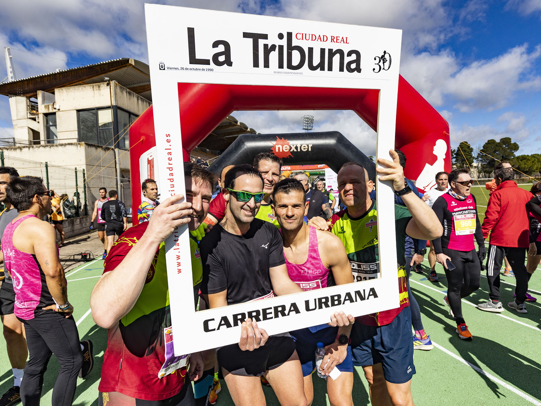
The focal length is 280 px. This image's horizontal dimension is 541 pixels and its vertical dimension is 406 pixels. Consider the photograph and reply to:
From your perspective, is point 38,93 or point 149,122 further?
point 38,93

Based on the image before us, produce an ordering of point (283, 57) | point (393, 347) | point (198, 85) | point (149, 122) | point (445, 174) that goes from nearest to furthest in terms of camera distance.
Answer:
point (283, 57) → point (393, 347) → point (198, 85) → point (149, 122) → point (445, 174)

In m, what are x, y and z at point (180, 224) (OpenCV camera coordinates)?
(-0.40, 0.09, 1.22)

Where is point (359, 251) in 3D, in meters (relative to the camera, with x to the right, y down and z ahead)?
(0.73, 0.40, 2.25)

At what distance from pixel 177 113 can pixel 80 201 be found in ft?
50.9

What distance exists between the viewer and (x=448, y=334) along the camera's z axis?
12.5ft

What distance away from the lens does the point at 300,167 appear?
67.7ft

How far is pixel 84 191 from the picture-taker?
1367 cm

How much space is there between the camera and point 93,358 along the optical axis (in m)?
3.40

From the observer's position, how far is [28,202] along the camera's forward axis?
231 centimetres

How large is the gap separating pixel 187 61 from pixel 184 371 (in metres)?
1.67

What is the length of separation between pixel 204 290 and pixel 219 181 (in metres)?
3.12

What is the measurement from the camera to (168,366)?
1.48 m

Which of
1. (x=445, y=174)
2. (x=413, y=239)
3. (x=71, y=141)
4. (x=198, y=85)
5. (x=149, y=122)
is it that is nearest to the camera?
(x=198, y=85)

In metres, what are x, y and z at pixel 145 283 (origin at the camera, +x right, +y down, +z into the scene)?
(-0.65, 0.42, 1.44)

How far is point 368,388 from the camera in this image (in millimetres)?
2962

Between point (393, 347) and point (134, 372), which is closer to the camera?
point (134, 372)

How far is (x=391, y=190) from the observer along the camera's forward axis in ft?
5.04

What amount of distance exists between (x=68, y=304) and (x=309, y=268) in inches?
79.9

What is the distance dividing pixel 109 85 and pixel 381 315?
1897cm

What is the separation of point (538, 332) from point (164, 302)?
503 cm

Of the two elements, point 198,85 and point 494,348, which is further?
point 494,348

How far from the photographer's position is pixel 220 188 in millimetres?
3999
